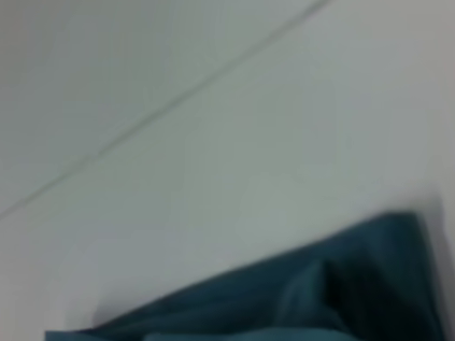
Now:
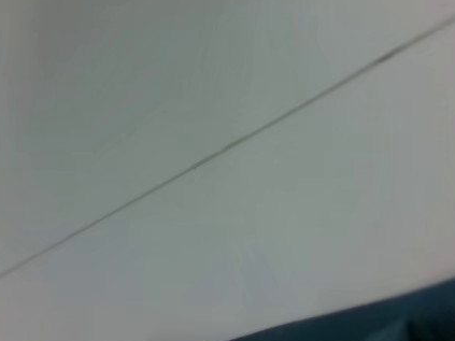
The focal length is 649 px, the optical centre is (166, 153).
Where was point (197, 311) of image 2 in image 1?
[146, 265]
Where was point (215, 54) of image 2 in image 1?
[160, 14]
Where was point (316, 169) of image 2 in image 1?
[252, 124]
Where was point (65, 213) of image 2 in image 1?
[22, 177]
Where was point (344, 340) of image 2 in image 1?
[275, 283]
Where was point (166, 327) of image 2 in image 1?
[118, 281]
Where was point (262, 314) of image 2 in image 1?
[205, 264]
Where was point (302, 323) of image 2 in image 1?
[239, 270]
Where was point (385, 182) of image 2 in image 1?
[313, 133]
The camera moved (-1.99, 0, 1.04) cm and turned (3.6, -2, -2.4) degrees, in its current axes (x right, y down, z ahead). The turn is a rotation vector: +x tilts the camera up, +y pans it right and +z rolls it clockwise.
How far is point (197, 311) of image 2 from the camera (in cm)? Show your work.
Same point in image 1: (146, 265)
Lens distortion: small
With the camera's turn undone = (146, 265) rotated by (-3.6, 2, 2.4) degrees = (163, 307)
Shift in x = 163 - 197 = -34 px
Pixels from centre = 163 - 166 = -3 px
Depth = (focal length × move right - pixels from centre × move ahead) / shift = (649 × (-1.99) - (-3) × 1.04) / (-34) = (-1291.51 - (-3.12)) / (-34) = -1288.39 / (-34) = 37.9 cm
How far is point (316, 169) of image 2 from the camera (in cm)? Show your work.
Same point in image 1: (252, 124)
Lens distortion: small
With the camera's turn undone = (252, 124) rotated by (-3.6, 2, 2.4) degrees = (275, 169)
Shift in x = 275 - 316 = -41 px
Pixels from centre = 275 - 166 = 109 px
Depth = (focal length × move right - pixels from centre × move ahead) / shift = (649 × (-1.99) - 109 × 1.04) / (-41) = (-1291.51 - 113.36) / (-41) = -1404.87 / (-41) = 34.3 cm
